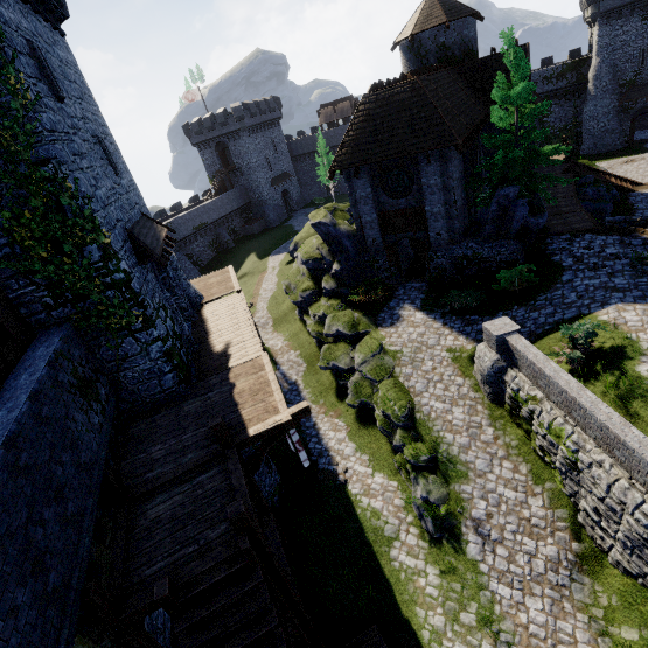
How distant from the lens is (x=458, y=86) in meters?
23.5

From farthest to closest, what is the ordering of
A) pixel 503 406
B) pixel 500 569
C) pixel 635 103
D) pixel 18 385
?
1. pixel 635 103
2. pixel 503 406
3. pixel 500 569
4. pixel 18 385

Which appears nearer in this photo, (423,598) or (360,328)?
(423,598)

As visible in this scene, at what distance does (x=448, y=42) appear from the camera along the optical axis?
2547cm

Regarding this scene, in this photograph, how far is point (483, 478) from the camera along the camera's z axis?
1344 cm

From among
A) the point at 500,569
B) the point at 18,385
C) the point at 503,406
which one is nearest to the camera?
the point at 18,385

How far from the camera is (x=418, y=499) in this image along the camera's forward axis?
44.6 feet

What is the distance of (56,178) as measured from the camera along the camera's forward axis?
9821 millimetres

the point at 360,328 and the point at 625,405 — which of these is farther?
the point at 360,328

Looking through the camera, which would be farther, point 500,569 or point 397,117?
point 397,117

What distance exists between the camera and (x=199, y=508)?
9277 millimetres

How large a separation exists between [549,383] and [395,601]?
8319mm

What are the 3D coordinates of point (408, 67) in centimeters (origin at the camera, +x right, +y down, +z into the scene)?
(637, -1958, 2771)

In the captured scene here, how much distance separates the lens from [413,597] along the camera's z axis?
11.9 metres

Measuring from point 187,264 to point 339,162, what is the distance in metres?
31.8

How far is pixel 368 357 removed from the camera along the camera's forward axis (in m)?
18.8

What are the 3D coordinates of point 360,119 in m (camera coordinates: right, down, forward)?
(1.95, -11.16, 19.93)

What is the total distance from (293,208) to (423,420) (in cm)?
5339

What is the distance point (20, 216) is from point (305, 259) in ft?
54.4

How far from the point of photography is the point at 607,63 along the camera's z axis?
40.2 m

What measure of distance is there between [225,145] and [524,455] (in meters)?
56.6

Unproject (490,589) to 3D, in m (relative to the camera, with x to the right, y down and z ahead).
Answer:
(4.84, 7.68, 11.32)

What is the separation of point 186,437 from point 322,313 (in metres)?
12.8
